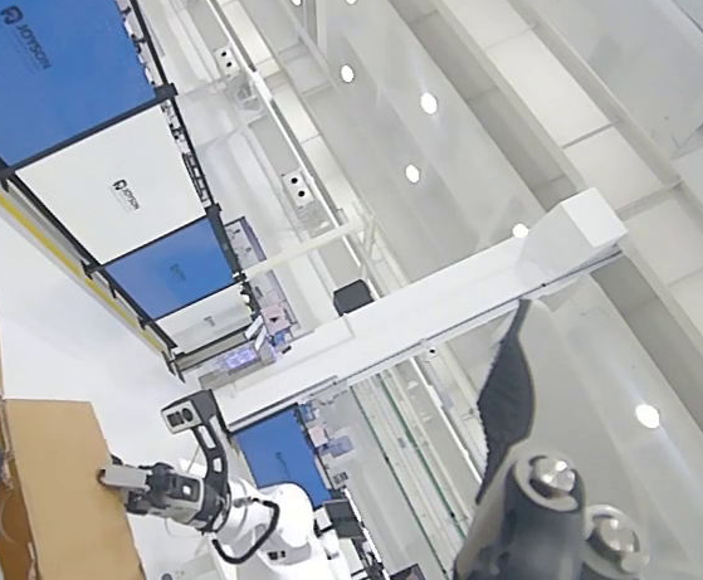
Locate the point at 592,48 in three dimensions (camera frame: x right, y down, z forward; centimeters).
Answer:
(209.8, -213.9, 574.2)

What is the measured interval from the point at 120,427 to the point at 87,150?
1677 mm

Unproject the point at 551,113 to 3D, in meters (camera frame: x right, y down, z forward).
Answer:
(1.764, -1.590, 5.830)

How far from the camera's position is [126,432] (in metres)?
3.54

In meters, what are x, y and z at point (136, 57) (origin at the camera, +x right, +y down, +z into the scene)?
(-1.066, -1.187, 2.865)

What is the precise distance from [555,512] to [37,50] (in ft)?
10.07

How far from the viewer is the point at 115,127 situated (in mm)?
3179

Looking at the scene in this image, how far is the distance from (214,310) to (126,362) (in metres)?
1.44

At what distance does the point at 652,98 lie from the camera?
5.53 meters

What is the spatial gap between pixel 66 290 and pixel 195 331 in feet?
7.64

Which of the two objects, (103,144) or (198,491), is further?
(103,144)

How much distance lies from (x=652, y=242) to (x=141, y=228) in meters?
4.19

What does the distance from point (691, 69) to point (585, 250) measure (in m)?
1.58

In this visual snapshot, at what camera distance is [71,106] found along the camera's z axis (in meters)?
2.90

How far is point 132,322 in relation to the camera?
4854mm

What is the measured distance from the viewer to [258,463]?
259.15 inches

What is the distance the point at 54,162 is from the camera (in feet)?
10.34

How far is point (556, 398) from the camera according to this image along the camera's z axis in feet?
0.34

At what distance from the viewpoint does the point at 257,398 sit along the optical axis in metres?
6.34
